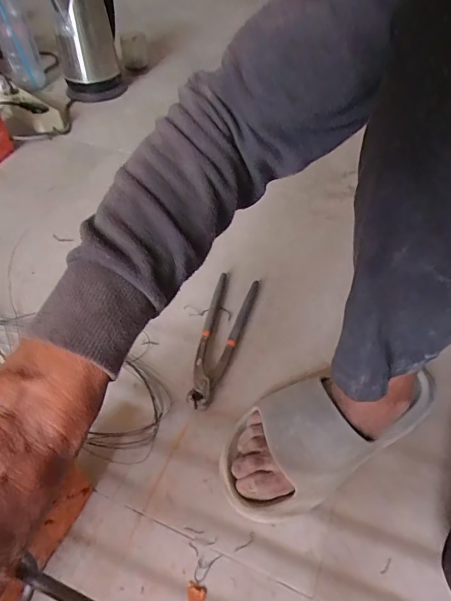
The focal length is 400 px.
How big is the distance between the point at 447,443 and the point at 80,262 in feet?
1.496

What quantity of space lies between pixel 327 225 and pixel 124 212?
21.11 inches

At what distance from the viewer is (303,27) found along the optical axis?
0.743ft

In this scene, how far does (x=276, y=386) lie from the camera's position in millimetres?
516

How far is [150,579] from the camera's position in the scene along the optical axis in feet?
1.248

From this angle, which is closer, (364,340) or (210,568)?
(364,340)

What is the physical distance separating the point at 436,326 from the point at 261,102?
18.3cm

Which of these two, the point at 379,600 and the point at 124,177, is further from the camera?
the point at 379,600

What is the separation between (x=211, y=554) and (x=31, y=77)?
121.1 cm

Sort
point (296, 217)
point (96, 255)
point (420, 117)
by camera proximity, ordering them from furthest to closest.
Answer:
point (296, 217) → point (420, 117) → point (96, 255)

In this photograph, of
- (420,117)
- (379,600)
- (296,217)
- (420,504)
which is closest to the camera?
(420,117)

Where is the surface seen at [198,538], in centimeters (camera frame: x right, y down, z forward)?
(-2.7, 23.8, 40.2)

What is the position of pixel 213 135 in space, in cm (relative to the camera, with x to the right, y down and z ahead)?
(-0.7, -10.4, 25.4)

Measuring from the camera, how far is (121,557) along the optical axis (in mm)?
395

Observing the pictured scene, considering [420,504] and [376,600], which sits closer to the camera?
[376,600]

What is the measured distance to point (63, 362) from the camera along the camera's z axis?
0.688 ft

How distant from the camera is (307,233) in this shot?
69.9 cm

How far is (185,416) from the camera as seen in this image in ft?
1.579

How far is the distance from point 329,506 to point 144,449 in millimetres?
205

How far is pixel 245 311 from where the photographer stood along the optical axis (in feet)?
1.892

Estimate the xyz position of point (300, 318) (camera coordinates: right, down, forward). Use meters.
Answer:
(0.110, 0.026, 0.594)

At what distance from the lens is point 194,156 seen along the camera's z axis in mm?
248

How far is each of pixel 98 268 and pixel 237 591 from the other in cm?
33.5
